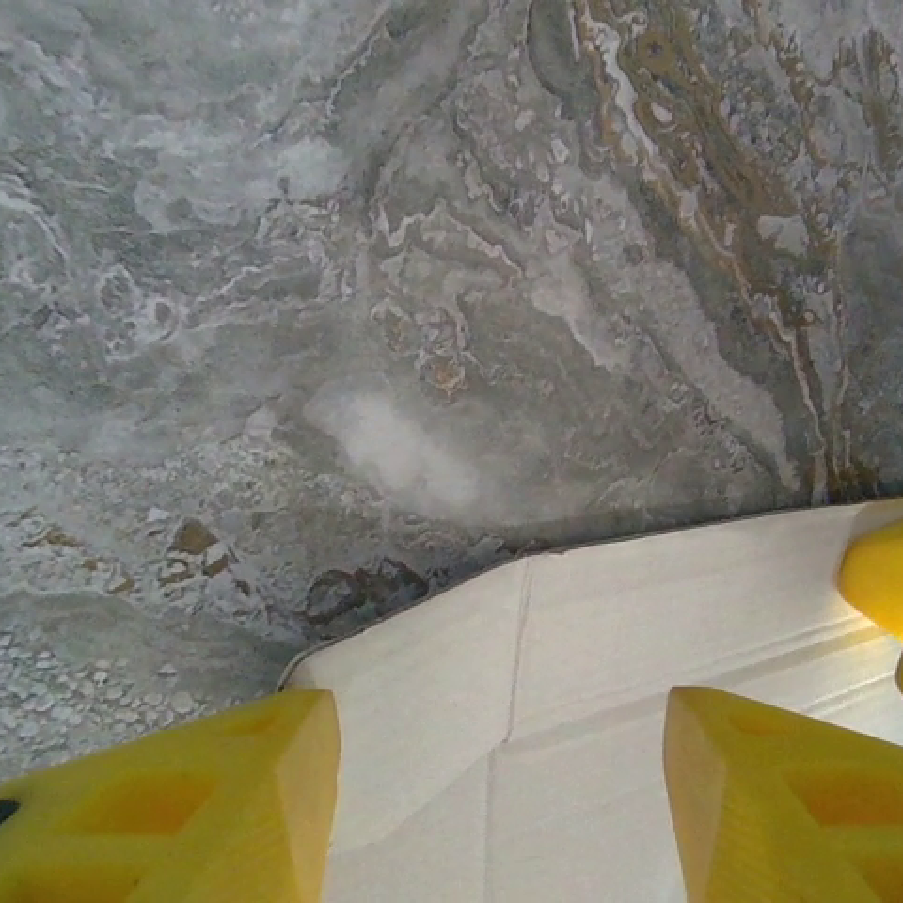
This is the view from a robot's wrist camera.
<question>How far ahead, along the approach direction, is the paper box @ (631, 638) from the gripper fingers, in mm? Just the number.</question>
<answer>50</answer>
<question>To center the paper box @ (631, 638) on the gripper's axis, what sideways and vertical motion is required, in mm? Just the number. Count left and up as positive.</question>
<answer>(-27, -26)</answer>
